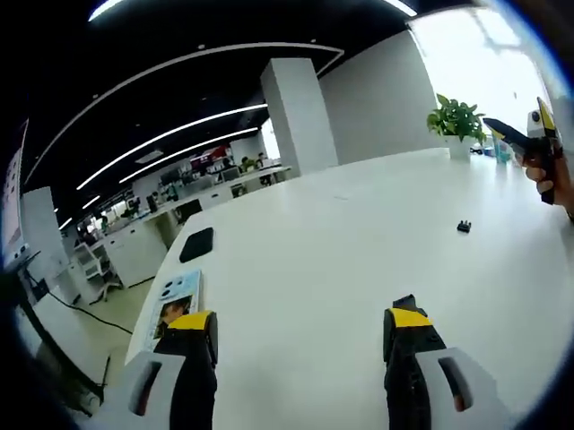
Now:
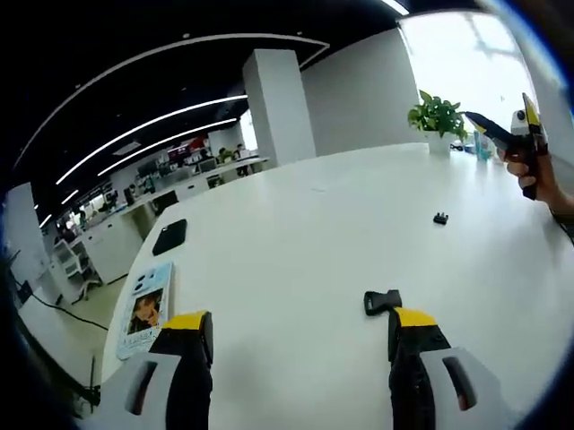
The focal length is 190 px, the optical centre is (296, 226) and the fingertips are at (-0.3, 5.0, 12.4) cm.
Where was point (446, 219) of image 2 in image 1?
[469, 227]
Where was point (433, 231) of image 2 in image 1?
[456, 239]
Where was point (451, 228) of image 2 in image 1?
[472, 235]
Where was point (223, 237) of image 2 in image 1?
[251, 247]
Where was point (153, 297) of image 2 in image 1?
[181, 304]
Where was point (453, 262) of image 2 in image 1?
[473, 268]
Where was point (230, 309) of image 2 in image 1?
[250, 315]
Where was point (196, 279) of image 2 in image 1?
[225, 287]
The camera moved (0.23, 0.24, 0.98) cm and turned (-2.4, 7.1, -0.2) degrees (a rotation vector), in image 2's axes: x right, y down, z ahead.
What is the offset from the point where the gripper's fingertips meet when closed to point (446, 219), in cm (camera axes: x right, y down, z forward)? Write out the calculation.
Match in image 1: (469, 227)
Lens distortion: too large to triangulate
Depth by eye ≈ 20.2 cm
Right of the camera ≈ 20.7 cm
Down from the camera ≈ -0.9 cm
Offset = (right, down, depth) - fingertips = (20.7, -0.9, 20.2) - (-0.3, 5.0, 12.4) = (21.0, -5.9, 7.8) cm
Between the fingers? no
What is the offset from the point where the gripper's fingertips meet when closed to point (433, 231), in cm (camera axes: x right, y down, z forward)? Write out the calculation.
Match in image 1: (456, 239)
Lens distortion: too large to triangulate
Depth by eye ≈ 19.4 cm
Right of the camera ≈ 17.3 cm
Down from the camera ≈ 0.7 cm
Offset = (right, down, depth) - fingertips = (17.3, 0.7, 19.4) - (-0.3, 5.0, 12.4) = (17.6, -4.3, 7.0) cm
Between the fingers? no
